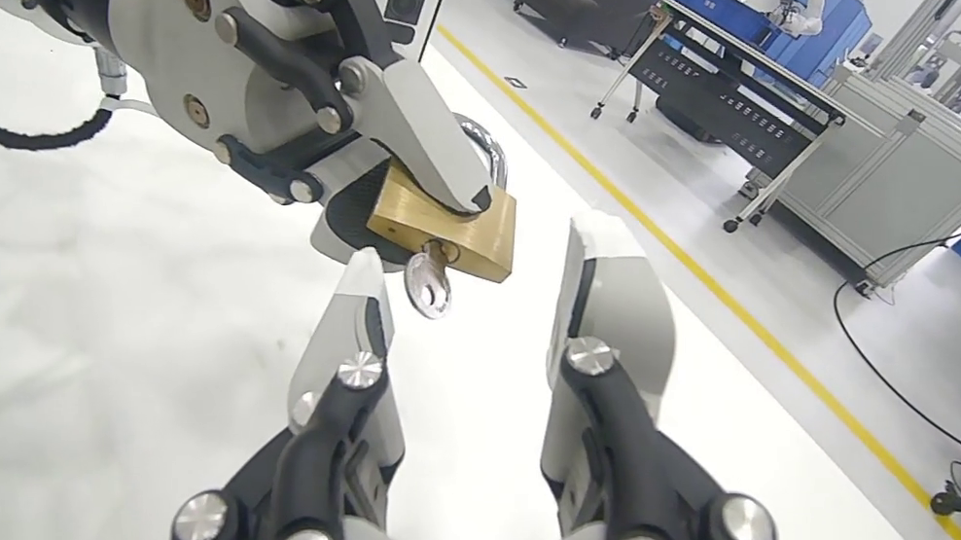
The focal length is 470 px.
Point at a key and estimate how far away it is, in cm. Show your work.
Position in the image: (432, 284)
Endpoints: (421, 251), (433, 319)
Size in pixels = √((433 − 421)² + (319 − 251)²) = 69 px
Physical size ≈ 1.9 cm
Distance = focal length × physical size / size in pixels = 470 × 1.9 / 69 = 12.9 cm
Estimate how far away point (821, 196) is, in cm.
265.9
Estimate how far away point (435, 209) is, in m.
0.132
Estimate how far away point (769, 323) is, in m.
1.929
